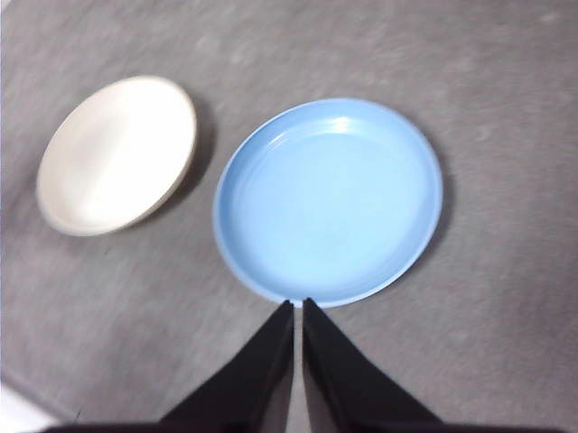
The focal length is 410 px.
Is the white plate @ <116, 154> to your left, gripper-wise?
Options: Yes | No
Yes
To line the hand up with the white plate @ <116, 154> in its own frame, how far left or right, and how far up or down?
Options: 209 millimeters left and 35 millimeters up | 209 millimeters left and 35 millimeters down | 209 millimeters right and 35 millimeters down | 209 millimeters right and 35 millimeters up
209 millimeters left and 35 millimeters down
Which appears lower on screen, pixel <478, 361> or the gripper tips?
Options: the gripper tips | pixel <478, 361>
pixel <478, 361>
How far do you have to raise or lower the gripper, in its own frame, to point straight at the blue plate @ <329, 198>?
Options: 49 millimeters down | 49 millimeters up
49 millimeters down
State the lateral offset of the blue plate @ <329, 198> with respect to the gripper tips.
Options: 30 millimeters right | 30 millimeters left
30 millimeters right
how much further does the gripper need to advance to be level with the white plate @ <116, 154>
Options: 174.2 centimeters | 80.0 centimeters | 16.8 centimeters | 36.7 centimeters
36.7 centimeters
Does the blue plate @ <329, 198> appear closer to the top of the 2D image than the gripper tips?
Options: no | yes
yes
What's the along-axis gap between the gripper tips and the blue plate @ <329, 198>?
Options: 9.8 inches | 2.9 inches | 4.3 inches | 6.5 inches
9.8 inches
